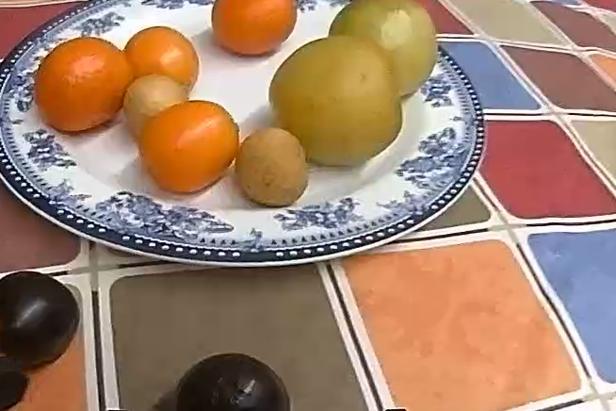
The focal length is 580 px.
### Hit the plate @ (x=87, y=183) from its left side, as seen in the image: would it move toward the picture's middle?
yes

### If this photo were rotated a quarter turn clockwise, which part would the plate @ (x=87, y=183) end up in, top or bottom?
top

